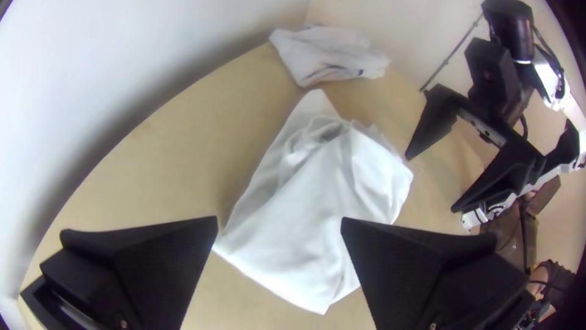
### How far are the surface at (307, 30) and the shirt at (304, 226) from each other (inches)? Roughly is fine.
18 inches

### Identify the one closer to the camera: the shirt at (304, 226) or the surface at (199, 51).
the shirt at (304, 226)

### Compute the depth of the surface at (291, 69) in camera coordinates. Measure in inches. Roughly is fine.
16 inches

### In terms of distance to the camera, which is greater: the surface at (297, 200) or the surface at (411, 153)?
the surface at (297, 200)

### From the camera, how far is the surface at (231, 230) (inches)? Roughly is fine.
9 inches

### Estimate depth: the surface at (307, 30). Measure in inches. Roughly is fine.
18 inches

